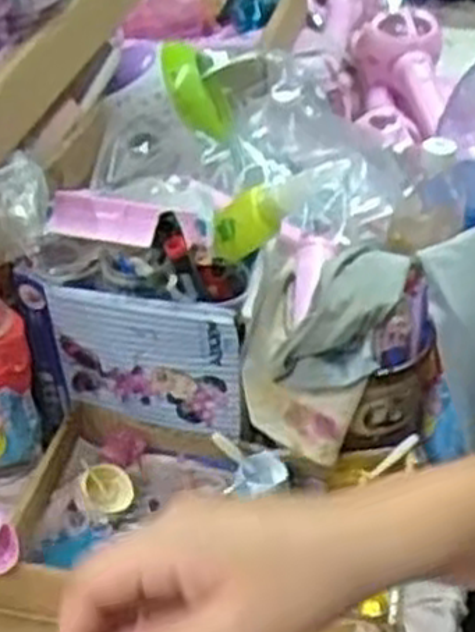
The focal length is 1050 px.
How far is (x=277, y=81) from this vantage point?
105.5cm

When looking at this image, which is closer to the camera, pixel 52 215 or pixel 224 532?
pixel 224 532

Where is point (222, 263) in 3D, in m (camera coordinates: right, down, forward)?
(-0.013, -0.039, 0.835)

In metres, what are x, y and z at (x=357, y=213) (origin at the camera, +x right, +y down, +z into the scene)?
(0.118, -0.098, 1.075)

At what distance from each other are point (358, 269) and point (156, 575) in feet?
1.679

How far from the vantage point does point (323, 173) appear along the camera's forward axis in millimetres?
1049

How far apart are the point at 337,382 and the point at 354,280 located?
0.267ft

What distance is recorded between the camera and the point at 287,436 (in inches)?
32.83

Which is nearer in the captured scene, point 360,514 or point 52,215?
point 360,514

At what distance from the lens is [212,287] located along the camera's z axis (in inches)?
32.45

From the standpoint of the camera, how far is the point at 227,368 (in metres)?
0.824

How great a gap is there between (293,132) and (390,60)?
1.320ft

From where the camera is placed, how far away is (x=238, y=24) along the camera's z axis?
136.4 centimetres

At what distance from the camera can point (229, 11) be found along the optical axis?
1384mm

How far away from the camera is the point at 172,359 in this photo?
2.695ft

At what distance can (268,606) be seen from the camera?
14.04 inches

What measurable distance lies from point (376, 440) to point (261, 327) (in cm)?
13.3

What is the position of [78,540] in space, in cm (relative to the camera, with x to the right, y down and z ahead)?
(-12.2, 17.3, 78.9)

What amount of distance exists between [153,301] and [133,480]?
0.161m

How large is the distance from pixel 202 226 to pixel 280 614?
50.3 centimetres
